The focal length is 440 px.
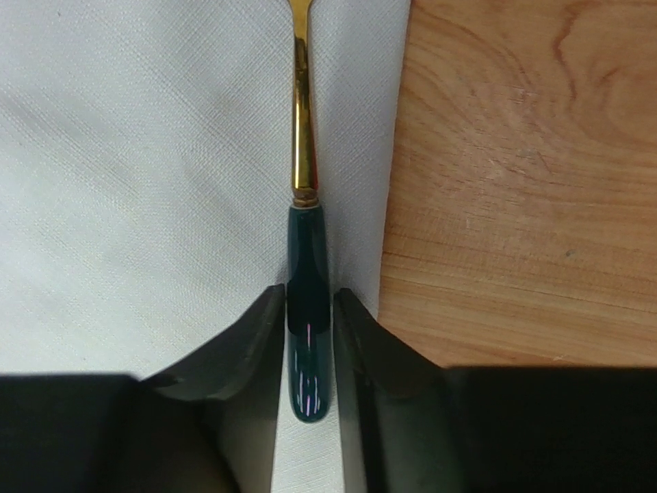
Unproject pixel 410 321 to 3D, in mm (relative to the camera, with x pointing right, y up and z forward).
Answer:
(28, -26, 154)

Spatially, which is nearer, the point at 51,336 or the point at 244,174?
the point at 244,174

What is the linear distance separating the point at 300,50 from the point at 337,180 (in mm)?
38

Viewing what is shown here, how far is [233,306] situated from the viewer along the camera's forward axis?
159 millimetres

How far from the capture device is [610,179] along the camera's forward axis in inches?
5.02

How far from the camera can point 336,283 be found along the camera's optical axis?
0.147m

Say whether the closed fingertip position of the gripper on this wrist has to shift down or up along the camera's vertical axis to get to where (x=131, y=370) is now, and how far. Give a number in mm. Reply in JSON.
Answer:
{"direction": "down", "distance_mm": 34}

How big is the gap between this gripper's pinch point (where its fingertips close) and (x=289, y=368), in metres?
0.026

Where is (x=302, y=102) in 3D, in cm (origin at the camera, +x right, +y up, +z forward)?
(-0.8, 4.1, 12.6)

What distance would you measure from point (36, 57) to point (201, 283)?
87 millimetres

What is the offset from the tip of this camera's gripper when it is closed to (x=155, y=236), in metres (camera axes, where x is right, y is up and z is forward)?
(-0.053, 0.020, 0.001)

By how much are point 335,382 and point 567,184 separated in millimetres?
97

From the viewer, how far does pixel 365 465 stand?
7.9cm

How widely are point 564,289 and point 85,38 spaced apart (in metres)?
0.166

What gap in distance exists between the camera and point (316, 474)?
190mm

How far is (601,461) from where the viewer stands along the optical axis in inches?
1.21

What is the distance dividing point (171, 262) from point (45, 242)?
0.160ft

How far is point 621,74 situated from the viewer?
0.117m

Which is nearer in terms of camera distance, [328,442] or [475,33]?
[475,33]

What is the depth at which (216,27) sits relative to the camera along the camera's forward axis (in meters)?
0.121

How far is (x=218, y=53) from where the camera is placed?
0.124 m

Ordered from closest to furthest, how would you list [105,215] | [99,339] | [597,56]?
[597,56], [105,215], [99,339]

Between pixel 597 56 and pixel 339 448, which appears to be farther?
pixel 339 448

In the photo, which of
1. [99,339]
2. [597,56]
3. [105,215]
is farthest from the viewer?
[99,339]

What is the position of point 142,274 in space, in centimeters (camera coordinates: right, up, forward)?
(-6.8, -1.0, 15.7)

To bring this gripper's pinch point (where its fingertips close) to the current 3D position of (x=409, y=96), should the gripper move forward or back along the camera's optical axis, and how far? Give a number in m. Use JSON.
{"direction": "back", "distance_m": 0.025}

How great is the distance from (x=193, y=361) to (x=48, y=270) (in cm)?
11.3
